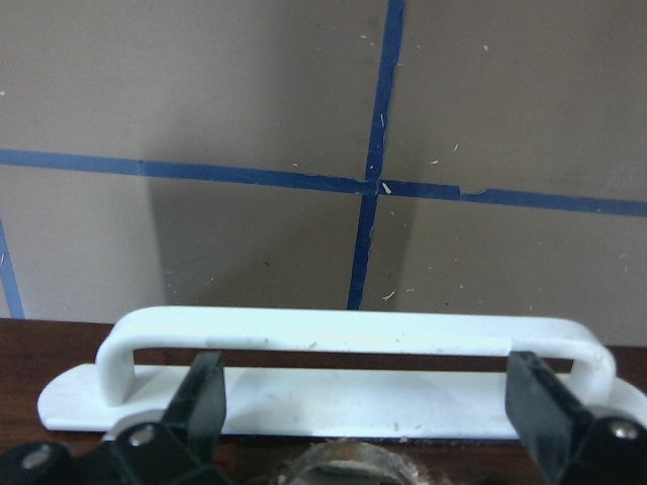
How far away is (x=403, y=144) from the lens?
0.277 metres

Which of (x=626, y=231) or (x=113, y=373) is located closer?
(x=113, y=373)

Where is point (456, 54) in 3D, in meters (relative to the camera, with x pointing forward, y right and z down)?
(0.254, 0.067, -0.101)

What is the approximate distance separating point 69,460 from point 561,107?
0.278 metres

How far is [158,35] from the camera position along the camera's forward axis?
0.828ft

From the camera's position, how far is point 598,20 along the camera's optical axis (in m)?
0.246

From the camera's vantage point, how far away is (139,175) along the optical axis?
0.288 meters

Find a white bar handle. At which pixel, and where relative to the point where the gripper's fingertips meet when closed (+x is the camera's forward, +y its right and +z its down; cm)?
(354, 327), offset (-1.6, -0.5, -1.2)

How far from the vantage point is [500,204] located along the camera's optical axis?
0.293m

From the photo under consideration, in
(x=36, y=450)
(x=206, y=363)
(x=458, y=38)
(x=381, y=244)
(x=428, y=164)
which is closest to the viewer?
(x=36, y=450)

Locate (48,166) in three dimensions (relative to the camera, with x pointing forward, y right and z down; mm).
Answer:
(286, -172, -46)

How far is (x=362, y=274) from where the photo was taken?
31.7 cm

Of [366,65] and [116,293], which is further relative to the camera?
[116,293]

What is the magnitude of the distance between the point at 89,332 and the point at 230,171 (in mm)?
126

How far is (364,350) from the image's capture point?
0.141 metres

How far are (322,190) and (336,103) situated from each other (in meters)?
0.053

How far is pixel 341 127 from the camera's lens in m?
0.273

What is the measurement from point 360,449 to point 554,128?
21.4 cm
